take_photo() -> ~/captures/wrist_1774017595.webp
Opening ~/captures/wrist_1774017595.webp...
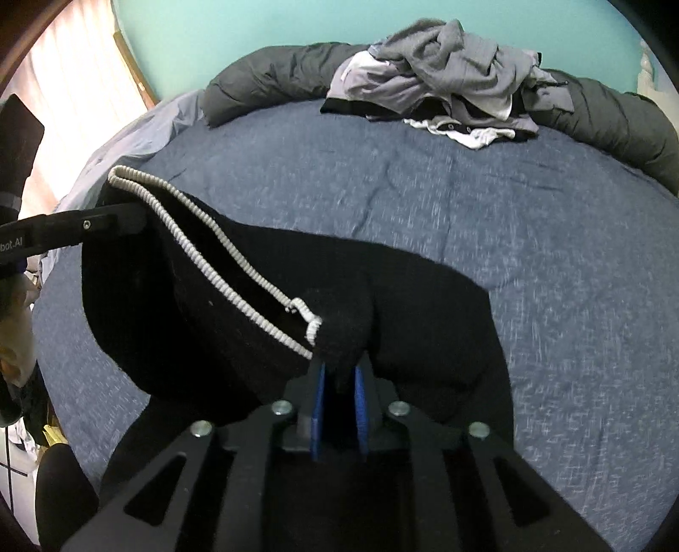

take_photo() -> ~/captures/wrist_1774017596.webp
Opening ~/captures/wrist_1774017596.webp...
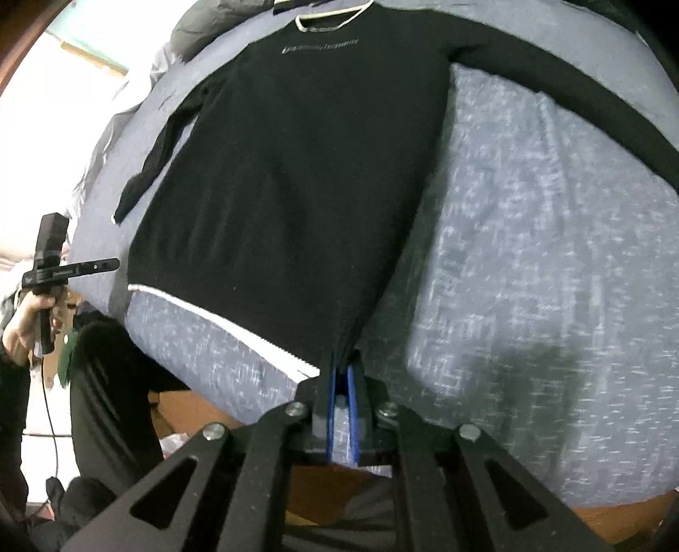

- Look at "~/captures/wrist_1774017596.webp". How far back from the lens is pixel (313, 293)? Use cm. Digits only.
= 18.3
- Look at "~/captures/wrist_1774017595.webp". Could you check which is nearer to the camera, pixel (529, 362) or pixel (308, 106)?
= pixel (529, 362)
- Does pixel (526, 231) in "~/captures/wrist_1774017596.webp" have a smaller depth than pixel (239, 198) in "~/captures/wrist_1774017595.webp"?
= yes
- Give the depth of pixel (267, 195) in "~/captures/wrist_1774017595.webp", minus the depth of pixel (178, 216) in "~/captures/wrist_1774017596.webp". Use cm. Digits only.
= 13.9
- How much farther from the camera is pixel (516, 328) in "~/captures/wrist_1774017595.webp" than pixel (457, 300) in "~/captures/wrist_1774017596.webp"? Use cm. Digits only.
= 6.4
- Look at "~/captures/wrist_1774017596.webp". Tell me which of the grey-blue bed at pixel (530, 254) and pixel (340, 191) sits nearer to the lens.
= grey-blue bed at pixel (530, 254)
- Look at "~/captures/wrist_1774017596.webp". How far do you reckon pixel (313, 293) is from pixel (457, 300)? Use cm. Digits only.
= 9.8
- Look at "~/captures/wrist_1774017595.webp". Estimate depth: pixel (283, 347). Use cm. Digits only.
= 12.9
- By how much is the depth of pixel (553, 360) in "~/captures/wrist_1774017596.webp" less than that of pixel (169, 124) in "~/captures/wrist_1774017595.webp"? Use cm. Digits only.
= 68.3
